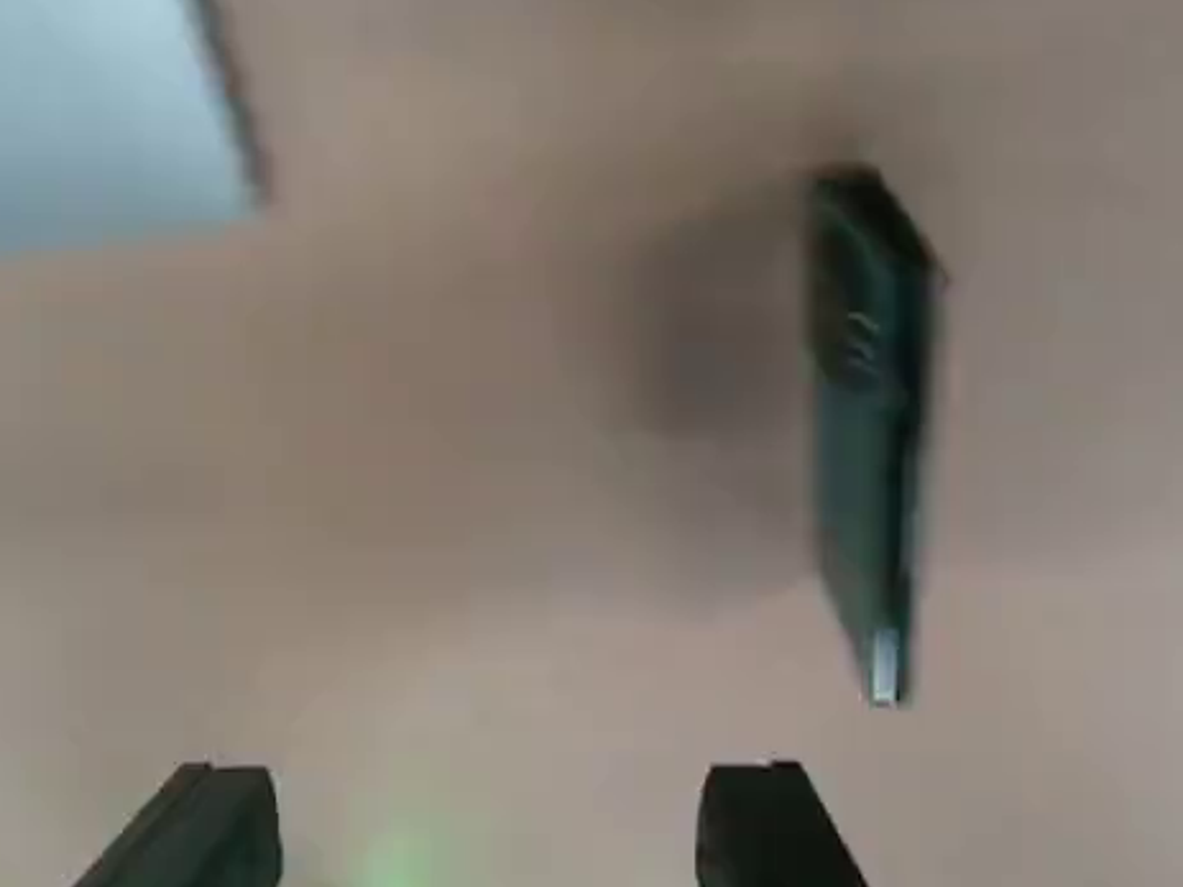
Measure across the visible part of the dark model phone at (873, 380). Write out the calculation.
True span ≈ 16.4 cm
Endpoints: (873, 172), (873, 701)
Span in the image = 701 - 172 = 529 px
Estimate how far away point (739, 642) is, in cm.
39.8
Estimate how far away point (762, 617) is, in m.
0.390
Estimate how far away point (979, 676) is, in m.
0.411
